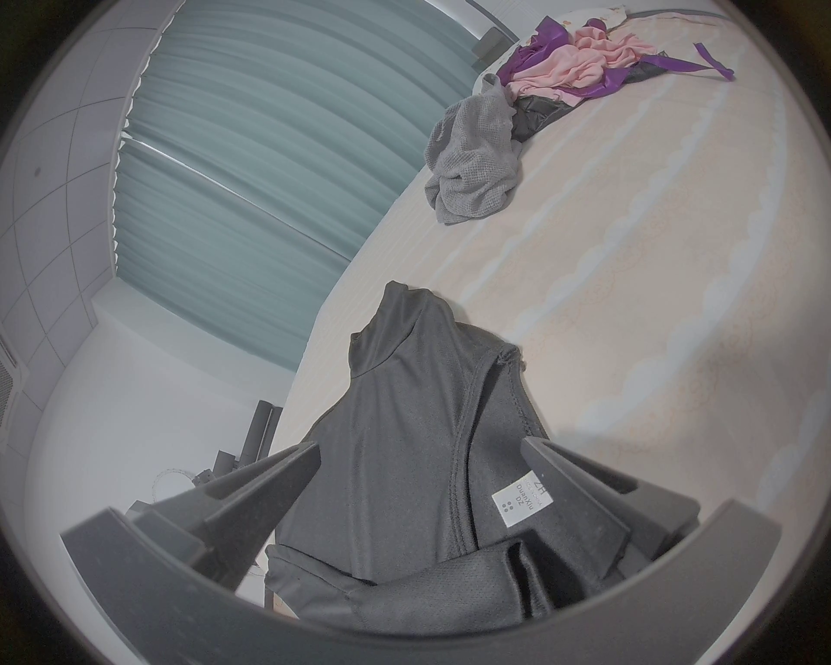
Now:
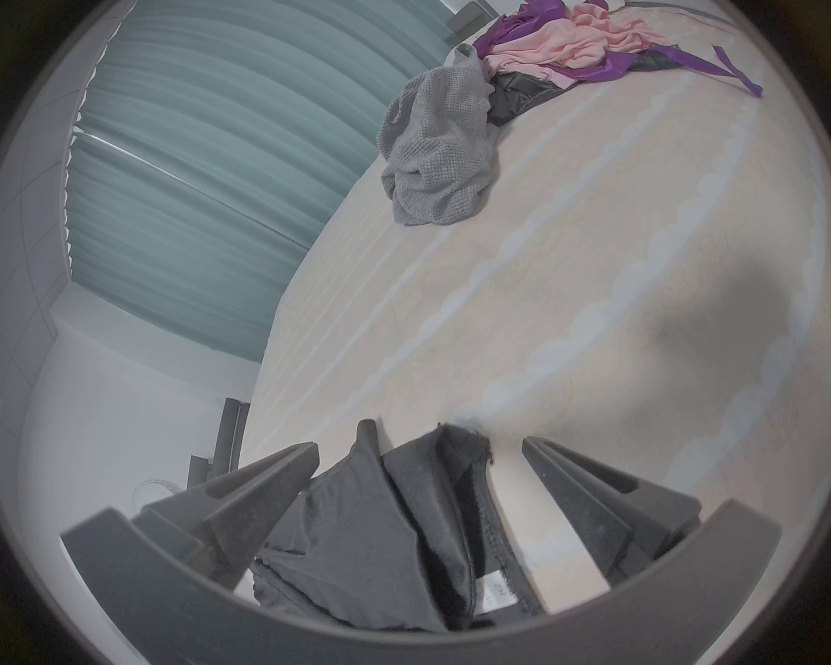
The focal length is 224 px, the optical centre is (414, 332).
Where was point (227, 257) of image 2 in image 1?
[271, 267]
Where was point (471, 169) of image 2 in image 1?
[500, 174]
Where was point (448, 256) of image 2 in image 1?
[484, 240]
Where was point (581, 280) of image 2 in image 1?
[581, 235]
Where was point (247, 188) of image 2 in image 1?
[293, 203]
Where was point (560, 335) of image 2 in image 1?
[569, 271]
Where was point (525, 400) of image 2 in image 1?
[546, 318]
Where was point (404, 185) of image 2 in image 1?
[448, 187]
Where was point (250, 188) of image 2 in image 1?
[296, 204]
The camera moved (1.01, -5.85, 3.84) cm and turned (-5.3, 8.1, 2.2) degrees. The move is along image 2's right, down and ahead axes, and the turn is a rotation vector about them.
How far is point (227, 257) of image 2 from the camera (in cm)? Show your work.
Match in image 1: (271, 267)
Lens distortion: too large to triangulate
Estimated depth ≈ 130.8 cm
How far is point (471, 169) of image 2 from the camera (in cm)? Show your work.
Match in image 1: (500, 174)
Lens distortion: too large to triangulate
Estimated depth ≈ 16.1 cm
